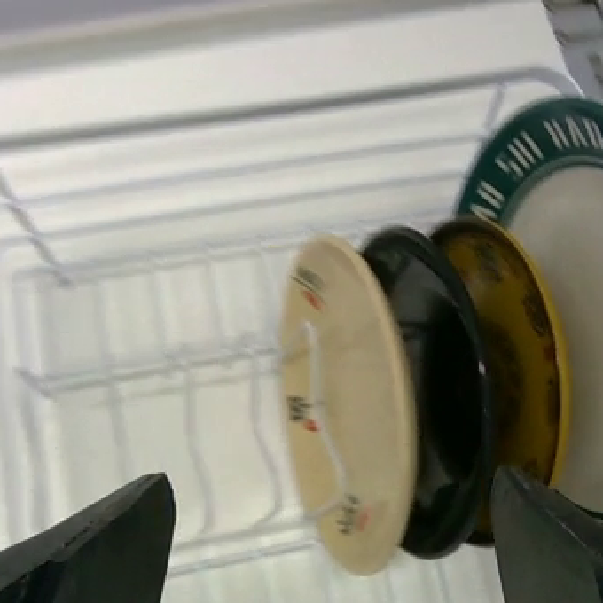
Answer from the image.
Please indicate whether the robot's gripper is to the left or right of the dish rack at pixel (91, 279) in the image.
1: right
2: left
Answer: 1
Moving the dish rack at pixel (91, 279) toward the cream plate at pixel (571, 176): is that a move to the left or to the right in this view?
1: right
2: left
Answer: 1
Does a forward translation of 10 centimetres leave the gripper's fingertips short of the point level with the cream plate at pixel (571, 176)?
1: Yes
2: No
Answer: 1
